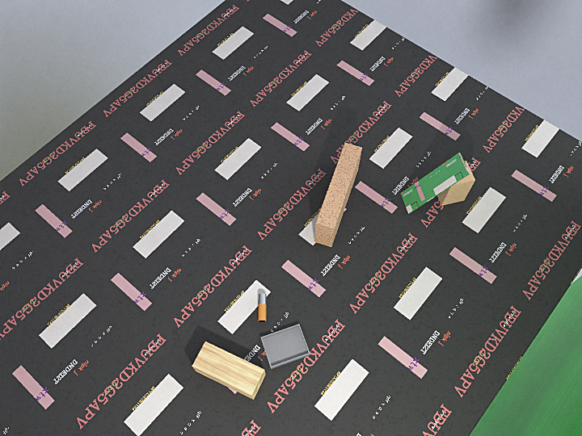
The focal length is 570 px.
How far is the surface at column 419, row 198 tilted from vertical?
40 degrees.
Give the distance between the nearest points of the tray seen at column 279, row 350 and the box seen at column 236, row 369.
13 mm.
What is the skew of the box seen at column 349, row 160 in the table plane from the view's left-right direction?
71 degrees.
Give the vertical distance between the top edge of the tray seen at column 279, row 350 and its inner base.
8 mm.
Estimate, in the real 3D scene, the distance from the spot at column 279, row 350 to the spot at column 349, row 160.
374 mm.
